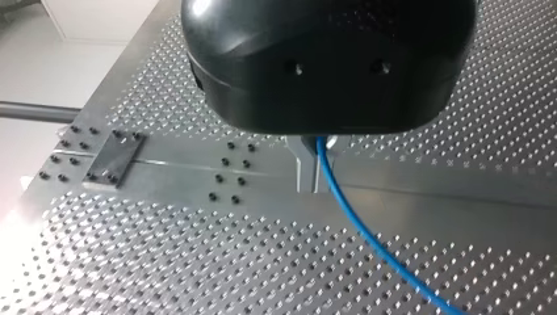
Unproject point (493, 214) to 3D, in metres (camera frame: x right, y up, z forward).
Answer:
(0.248, -0.053, 0.473)

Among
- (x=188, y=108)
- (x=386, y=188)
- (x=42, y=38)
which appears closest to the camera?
(x=386, y=188)

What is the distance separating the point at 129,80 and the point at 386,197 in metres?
0.46

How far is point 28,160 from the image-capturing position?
154.8 cm

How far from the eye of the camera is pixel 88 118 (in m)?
0.61

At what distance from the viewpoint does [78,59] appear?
6.260 ft

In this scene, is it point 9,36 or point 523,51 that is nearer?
point 523,51

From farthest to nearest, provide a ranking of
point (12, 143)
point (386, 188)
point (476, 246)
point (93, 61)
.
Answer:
point (93, 61) → point (12, 143) → point (386, 188) → point (476, 246)

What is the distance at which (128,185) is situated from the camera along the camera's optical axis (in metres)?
0.53

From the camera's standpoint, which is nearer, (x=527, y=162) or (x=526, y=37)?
(x=527, y=162)

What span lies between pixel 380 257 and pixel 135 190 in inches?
12.54

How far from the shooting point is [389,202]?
492 mm

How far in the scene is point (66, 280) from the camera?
1.473 ft

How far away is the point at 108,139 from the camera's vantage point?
1.891 feet

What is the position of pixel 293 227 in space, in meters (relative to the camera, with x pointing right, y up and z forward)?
(0.013, -0.069, 0.476)

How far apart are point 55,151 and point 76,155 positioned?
1.35 inches

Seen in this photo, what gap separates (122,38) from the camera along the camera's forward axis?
1893 mm

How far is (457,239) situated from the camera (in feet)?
1.50

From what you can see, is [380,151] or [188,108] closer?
[380,151]

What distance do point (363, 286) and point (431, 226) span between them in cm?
11.4

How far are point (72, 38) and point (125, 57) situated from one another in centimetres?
150.9

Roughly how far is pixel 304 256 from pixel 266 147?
17.4 centimetres

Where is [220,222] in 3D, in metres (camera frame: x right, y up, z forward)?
(-0.077, -0.065, 0.490)
